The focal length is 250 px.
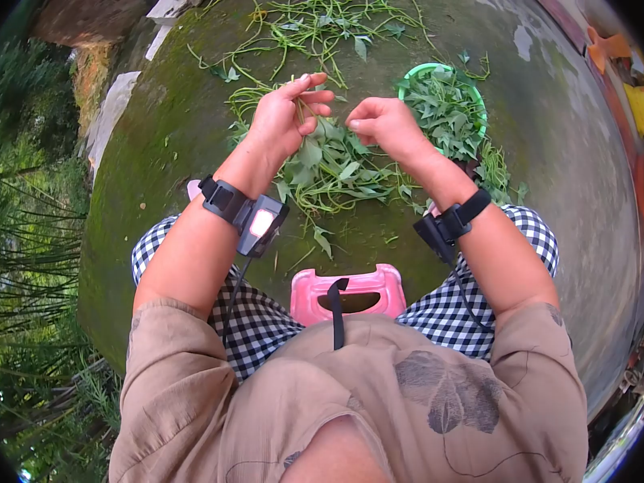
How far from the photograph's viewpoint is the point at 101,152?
127.0cm

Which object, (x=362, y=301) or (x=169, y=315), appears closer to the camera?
(x=169, y=315)

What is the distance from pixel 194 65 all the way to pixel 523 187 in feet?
4.155

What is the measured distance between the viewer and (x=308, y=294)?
67.7 centimetres

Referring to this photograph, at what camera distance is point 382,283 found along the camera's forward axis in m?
0.667

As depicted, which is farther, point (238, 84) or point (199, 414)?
point (238, 84)

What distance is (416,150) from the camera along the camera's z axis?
0.256 metres

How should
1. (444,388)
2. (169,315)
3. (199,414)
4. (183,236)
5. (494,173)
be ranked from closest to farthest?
(199,414), (444,388), (169,315), (183,236), (494,173)

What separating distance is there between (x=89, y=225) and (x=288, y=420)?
1.358m

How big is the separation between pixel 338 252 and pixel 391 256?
6.73 inches

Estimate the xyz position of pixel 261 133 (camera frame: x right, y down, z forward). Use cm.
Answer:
(-6.9, -12.3, 26.0)

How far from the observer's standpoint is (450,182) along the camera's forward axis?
0.246 metres

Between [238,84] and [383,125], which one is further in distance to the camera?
[238,84]

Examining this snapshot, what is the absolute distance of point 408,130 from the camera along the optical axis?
257mm

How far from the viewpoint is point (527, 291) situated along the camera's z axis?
0.211 m

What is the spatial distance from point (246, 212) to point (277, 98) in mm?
145

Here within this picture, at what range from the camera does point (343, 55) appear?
2.070 ft

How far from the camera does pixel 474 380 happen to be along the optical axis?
0.177 metres

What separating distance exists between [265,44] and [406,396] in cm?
96.1

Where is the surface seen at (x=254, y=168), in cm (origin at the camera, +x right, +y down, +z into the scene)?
(-7.6, -8.3, 26.6)

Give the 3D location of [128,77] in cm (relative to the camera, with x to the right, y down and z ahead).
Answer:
(-150.2, -129.6, 115.6)

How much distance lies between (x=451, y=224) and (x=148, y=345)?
1.141 feet

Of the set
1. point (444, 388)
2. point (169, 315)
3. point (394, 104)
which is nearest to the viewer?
point (444, 388)
